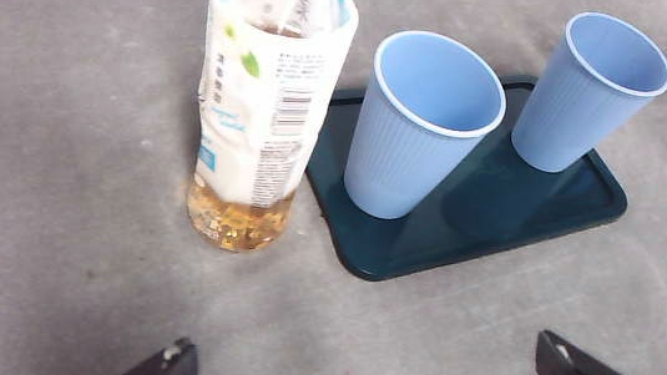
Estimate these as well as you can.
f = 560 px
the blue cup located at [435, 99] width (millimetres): 72
